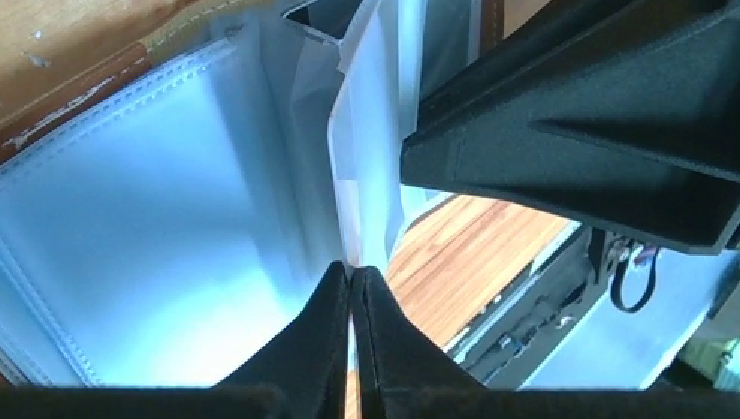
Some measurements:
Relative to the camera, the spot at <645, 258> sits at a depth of 15.5 inches.
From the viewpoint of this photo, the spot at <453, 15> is 6.8 inches away.
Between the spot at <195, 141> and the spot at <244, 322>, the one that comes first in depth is the spot at <195, 141>.
